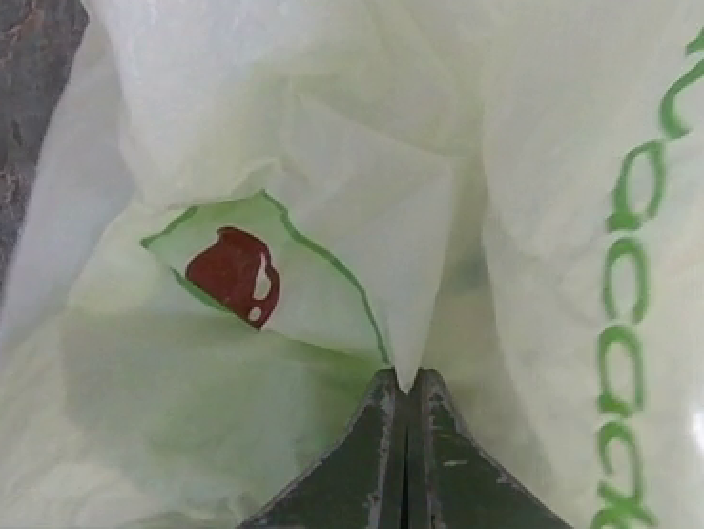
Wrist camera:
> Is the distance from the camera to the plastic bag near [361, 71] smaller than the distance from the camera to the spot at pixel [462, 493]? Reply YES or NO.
NO
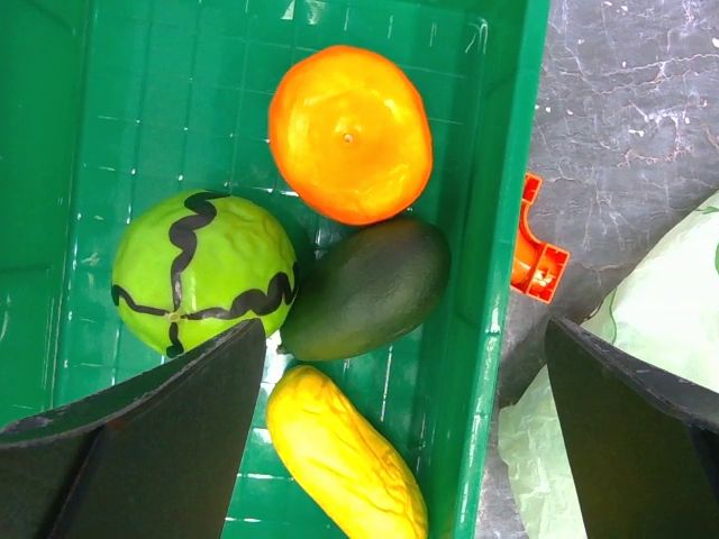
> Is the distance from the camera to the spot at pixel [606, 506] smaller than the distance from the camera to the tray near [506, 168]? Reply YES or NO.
YES
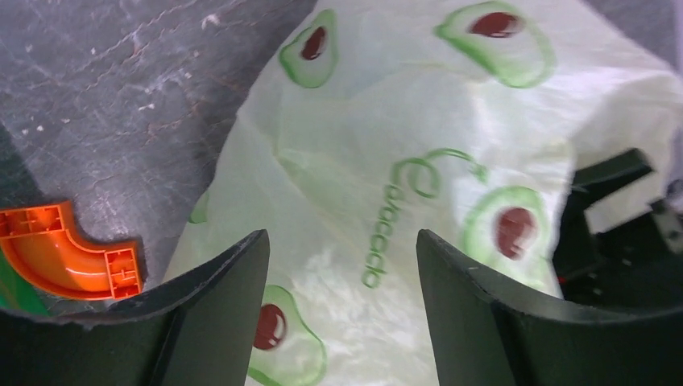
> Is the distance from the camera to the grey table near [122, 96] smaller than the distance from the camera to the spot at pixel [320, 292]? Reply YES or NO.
NO
